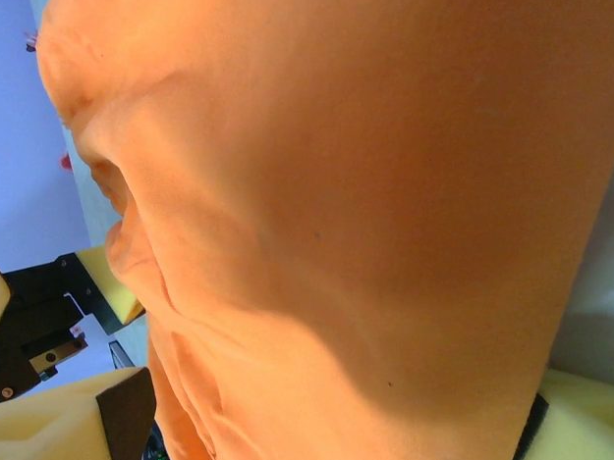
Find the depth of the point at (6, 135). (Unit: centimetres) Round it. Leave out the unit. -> 56
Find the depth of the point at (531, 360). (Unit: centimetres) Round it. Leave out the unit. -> 7
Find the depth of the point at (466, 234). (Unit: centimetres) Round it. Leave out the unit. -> 7
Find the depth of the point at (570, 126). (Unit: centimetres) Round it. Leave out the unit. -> 6
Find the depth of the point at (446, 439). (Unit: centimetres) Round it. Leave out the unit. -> 8
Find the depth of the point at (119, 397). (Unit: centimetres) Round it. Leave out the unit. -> 8
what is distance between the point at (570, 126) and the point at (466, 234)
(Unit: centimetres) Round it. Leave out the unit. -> 2
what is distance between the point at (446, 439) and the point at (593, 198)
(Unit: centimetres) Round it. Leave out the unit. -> 5
